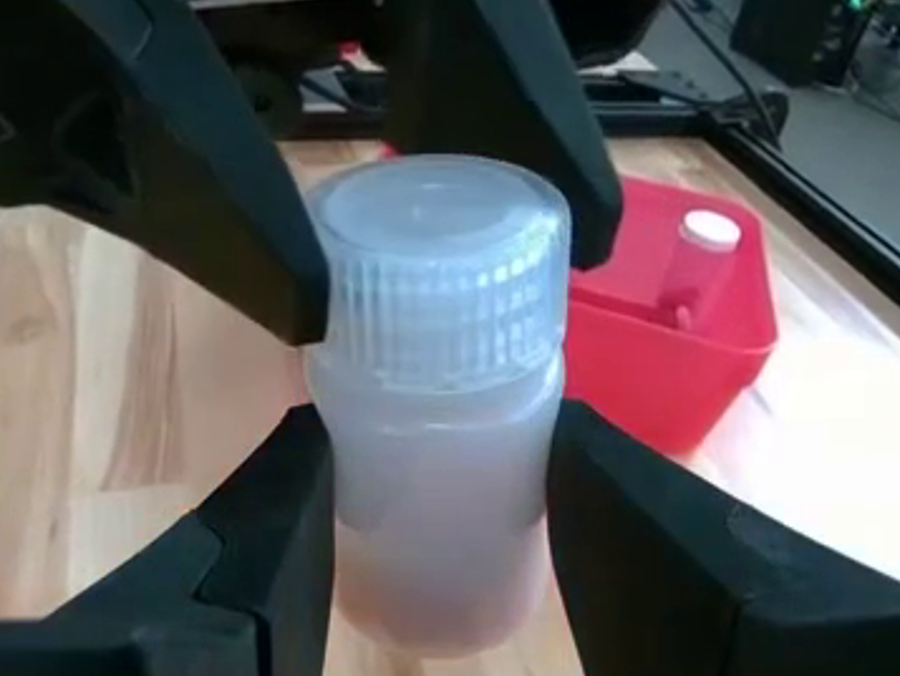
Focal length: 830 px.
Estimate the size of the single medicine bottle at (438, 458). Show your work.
Real span ~ 6.4 cm
Endpoints: (438, 157), (438, 654)
Span in pixels = 654 - 157 = 497 px
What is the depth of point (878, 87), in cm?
321.5
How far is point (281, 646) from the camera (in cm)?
6.9
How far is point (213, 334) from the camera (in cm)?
38.5
